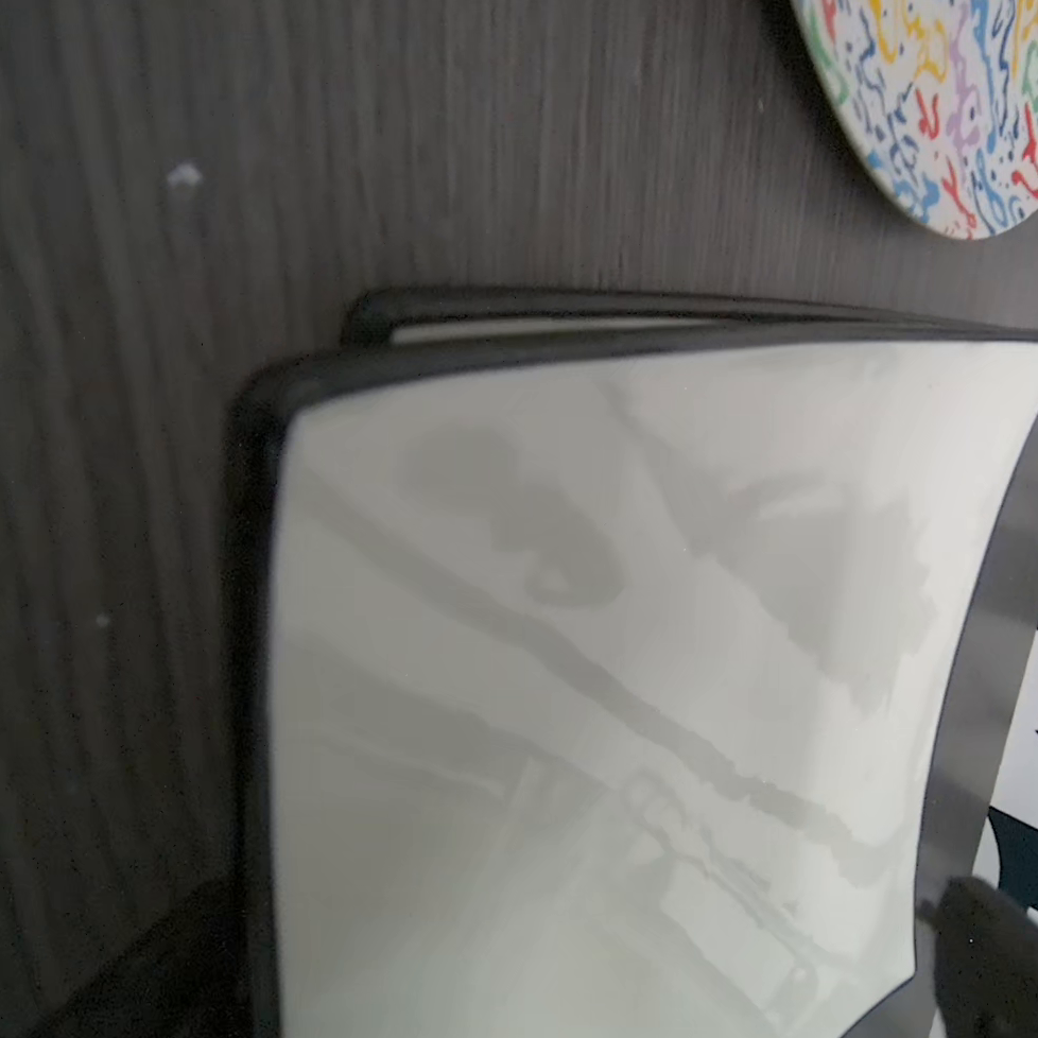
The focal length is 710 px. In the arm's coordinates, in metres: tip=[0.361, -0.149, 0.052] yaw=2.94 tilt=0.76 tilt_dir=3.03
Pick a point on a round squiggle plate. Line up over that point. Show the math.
Round squiggle plate: at (972, 15)
Spot straight below the gripper: (409, 762)
Error right in the image ≈ 0.164 m
Error up in the image ≈ 0.120 m
Image right, in the arm's axes = (cos(yaw), sin(yaw)) = (cos(2.94), sin(2.94)) = (-0.980, 0.200)
Image up, in the arm's axes = (-sin(yaw), cos(yaw)) = (-0.200, -0.980)
Move = error right × image right + error up × image up = 0.164 × (-0.980, 0.200) + 0.120 × (-0.200, -0.980) = (-0.185, -0.085) m
Target = tip + move = (0.361, -0.149) + (-0.185, -0.085) = (0.176, -0.234) m
Length of the move = √((-0.185)² + (-0.085)²) = 0.204 m
Lined up to begin with (within 0.02 m)? 0.204 ≥ 0.02, so no
